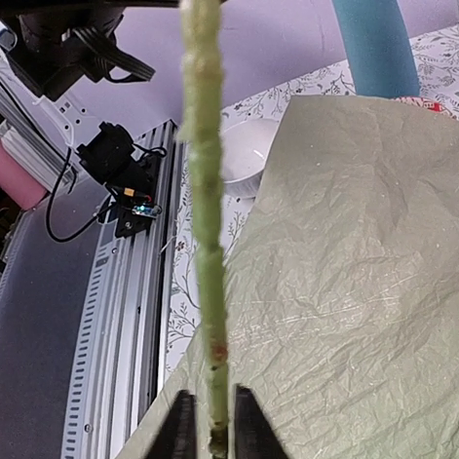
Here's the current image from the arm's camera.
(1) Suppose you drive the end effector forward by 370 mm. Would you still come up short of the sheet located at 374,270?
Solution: No
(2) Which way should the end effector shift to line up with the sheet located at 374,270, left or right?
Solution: Right
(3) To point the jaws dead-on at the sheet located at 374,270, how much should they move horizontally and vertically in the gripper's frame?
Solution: 135 mm right, then 48 mm down
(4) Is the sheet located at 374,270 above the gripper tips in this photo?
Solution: Yes
